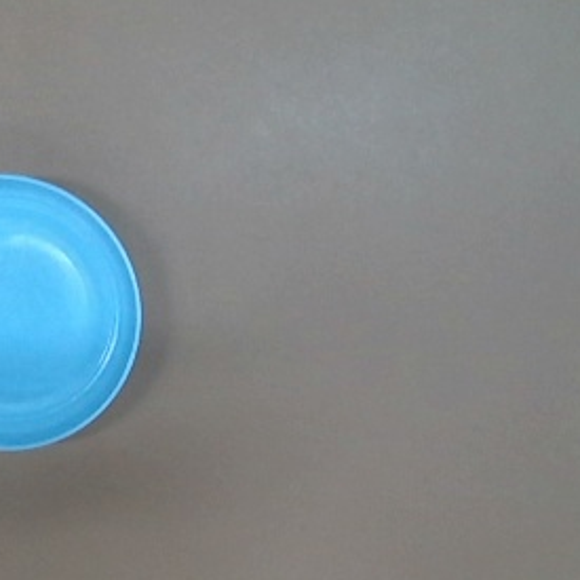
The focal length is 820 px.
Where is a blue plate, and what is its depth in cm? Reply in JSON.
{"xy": [3, 298], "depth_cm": 60.0}
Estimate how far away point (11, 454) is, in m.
0.62
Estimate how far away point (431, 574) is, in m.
0.63
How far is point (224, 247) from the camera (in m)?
0.59
